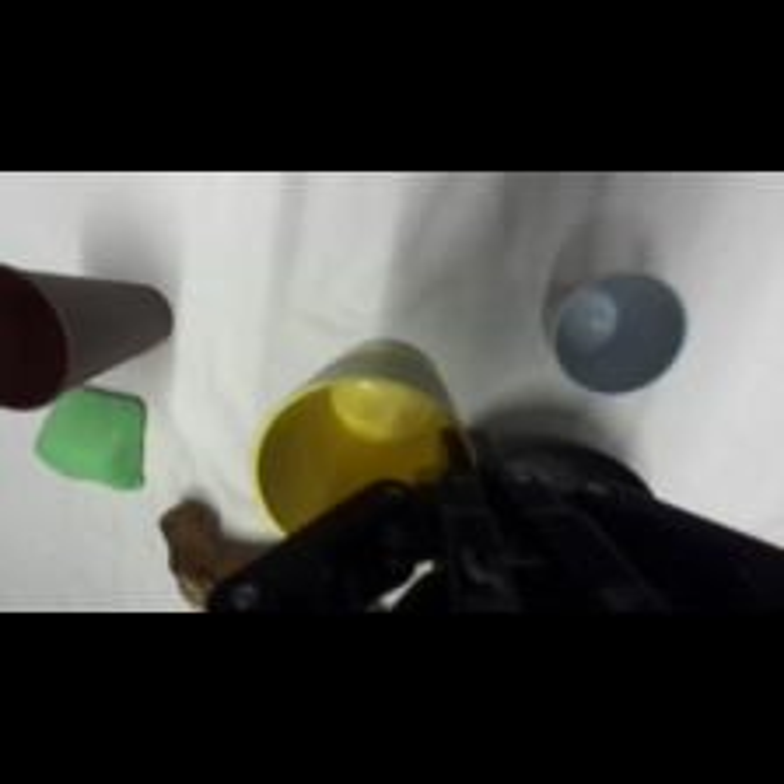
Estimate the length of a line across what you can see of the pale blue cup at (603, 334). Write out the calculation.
Real size ≈ 9.2 cm
Opposite edges: (554, 334), (684, 334)
Apparent size = 684 - 554 = 130 px
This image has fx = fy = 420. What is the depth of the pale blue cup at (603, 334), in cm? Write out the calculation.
Distance from the camera = focal length · real size / apparent size = 420 · 9.2 / 130 = 29.7 cm
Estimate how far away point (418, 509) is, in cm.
11.1
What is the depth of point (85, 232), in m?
0.364
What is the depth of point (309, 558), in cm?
9.1
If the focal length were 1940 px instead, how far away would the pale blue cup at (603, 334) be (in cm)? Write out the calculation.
Distance from the camera = focal length · real size / apparent size = 1940 · 9.2 / 130 = 137.3 cm
